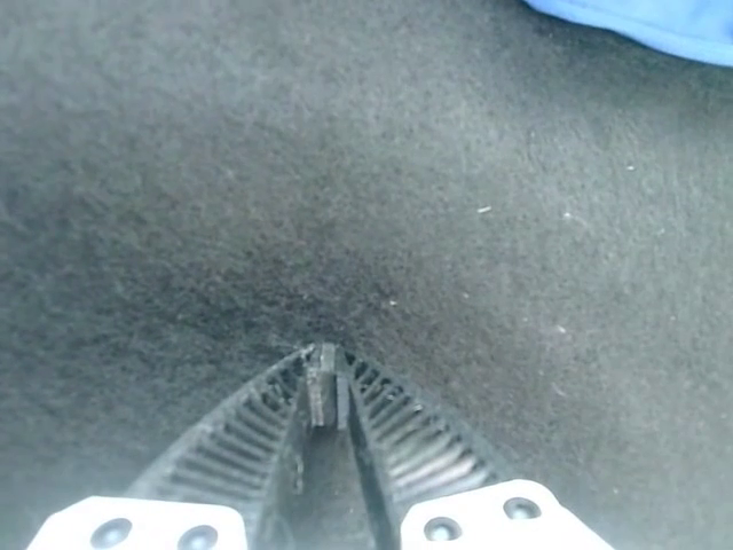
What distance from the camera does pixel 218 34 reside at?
12.5 cm

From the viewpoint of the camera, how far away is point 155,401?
4.87 inches

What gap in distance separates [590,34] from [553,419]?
10.4cm

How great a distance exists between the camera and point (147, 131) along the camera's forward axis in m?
0.121

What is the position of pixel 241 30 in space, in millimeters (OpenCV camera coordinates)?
(-29, -57, 126)

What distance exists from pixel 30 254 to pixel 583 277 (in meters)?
0.135

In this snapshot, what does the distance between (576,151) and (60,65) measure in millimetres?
129

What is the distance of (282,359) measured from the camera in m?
0.124

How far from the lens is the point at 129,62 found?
0.121m

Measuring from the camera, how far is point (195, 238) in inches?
4.80

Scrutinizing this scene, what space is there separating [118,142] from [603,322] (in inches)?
5.11

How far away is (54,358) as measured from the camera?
0.380 feet

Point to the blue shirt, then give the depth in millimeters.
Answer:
[653,22], 139 millimeters

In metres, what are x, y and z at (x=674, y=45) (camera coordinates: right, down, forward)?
(0.085, -0.060, 0.141)

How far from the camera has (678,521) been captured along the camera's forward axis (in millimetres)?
141
